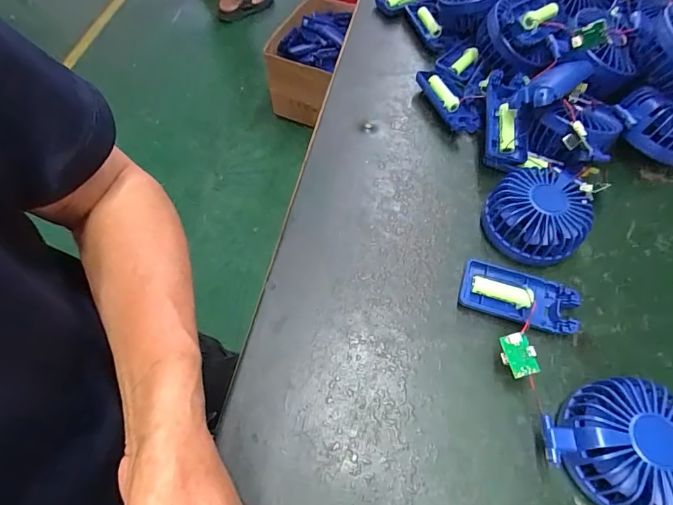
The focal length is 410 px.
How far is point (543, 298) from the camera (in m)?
0.34
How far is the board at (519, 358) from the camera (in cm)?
30.4
